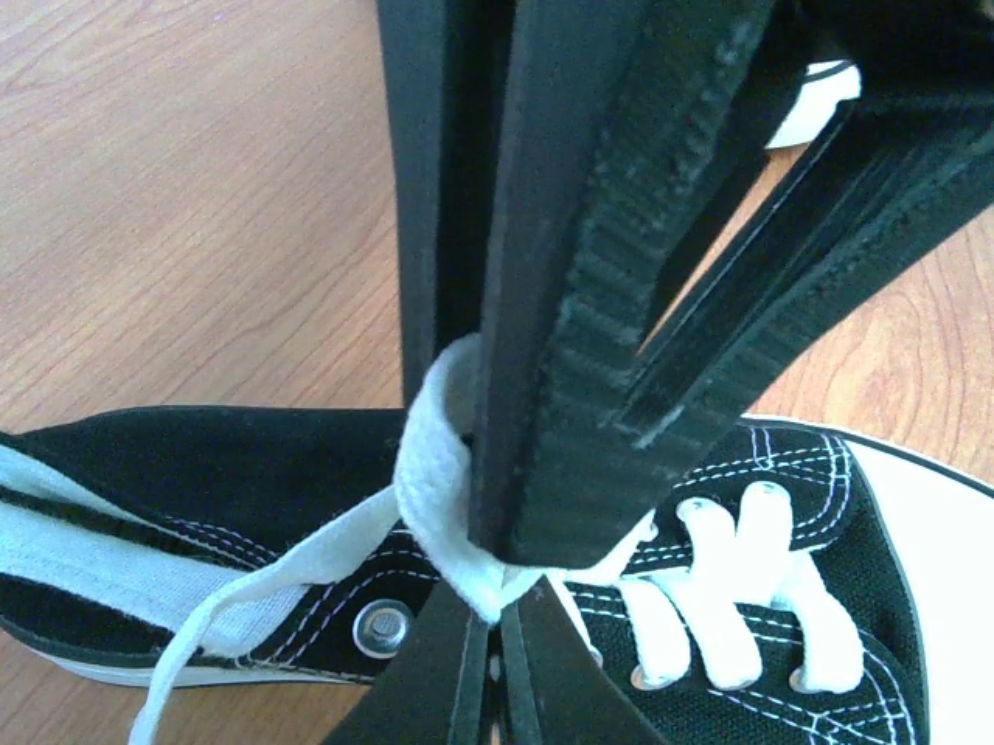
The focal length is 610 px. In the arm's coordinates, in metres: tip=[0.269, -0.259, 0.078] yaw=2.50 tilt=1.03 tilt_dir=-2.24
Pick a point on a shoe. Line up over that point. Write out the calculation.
Shoe: pixel (188, 497)
Where the gripper would land: (495, 594)
Error right in the picture ≈ -0.066 m
Error up in the picture ≈ 0.027 m
Picture right, in the arm's axes = (cos(yaw), sin(yaw)) = (cos(2.50), sin(2.50)) = (-0.801, 0.598)
Picture up, in the arm's axes = (-sin(yaw), cos(yaw)) = (-0.598, -0.801)
Move = error right × picture right + error up × picture up = -0.066 × (-0.801, 0.598) + 0.027 × (-0.598, -0.801) = (0.037, -0.061) m
New position = tip + move = (0.269, -0.259) + (0.037, -0.061) = (0.306, -0.320) m
Length of the move = √(0.037² + (-0.061)²) = 0.071 m
Lined up before the move (within 0.02 m)? 0.071 ≥ 0.02, so no
